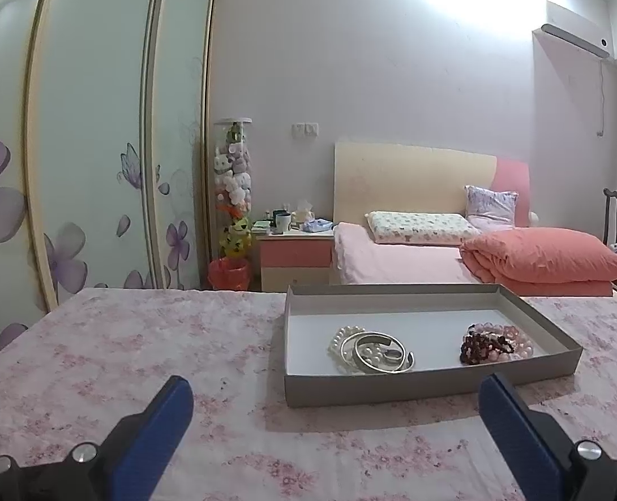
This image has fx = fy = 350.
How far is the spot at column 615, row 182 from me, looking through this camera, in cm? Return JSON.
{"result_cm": 223.3}

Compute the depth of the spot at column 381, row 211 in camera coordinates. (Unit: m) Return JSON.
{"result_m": 2.306}

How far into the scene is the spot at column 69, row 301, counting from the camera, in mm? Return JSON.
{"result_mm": 490}

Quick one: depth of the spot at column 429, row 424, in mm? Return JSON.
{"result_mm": 254}

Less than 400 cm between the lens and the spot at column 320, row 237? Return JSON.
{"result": true}

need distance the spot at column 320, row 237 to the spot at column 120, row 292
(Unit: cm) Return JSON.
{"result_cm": 159.6}

